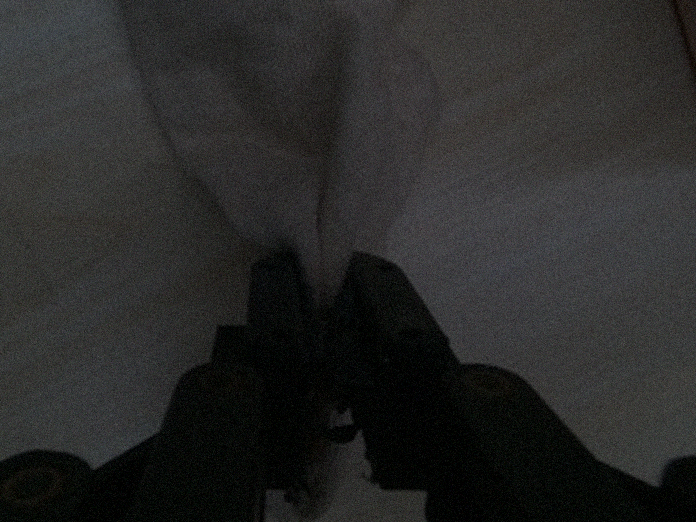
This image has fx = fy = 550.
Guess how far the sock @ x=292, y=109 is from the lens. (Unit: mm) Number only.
103
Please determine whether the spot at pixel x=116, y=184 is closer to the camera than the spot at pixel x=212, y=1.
no
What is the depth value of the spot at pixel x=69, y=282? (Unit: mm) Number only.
124
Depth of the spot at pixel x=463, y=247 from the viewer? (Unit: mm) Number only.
146
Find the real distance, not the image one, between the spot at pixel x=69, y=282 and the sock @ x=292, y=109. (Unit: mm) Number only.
69
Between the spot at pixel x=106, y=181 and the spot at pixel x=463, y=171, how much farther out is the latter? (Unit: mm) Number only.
20
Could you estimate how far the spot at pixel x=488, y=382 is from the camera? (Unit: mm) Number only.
78
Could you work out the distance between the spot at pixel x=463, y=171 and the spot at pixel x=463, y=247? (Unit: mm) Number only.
19
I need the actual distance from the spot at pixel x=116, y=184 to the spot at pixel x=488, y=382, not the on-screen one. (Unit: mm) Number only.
93
